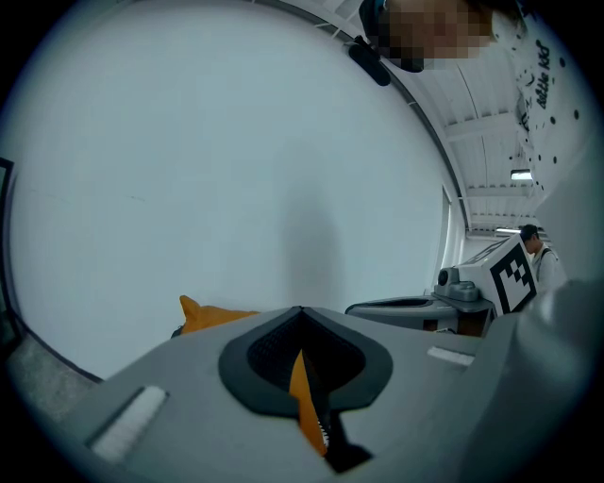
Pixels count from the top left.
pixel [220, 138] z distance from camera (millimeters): 367
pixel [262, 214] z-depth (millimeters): 459
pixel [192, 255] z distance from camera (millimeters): 369
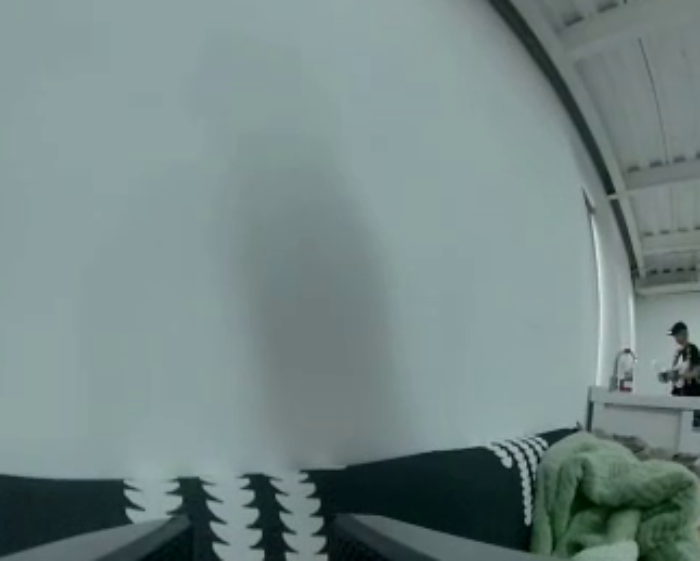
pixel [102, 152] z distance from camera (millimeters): 254
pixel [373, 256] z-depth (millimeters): 467
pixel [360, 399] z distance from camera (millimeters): 401
